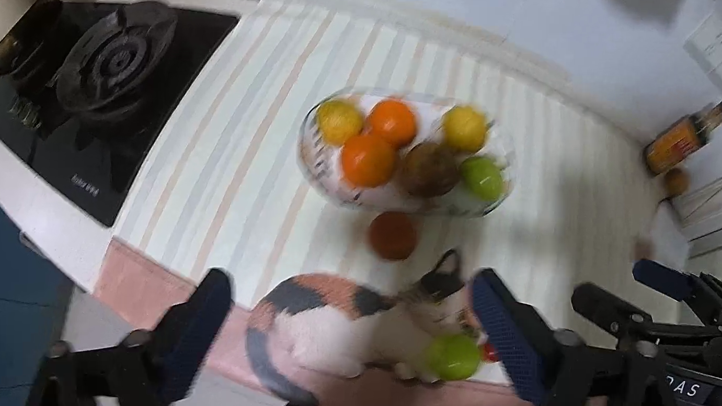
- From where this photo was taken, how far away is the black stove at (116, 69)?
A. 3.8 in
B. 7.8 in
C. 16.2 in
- C
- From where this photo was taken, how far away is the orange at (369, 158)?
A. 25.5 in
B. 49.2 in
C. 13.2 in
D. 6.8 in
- C
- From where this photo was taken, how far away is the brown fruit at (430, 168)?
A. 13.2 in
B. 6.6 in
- A
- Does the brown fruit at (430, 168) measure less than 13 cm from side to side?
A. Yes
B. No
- A
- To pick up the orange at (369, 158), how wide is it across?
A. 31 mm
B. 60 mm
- B
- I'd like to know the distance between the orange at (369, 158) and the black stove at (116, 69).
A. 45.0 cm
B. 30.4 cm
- A
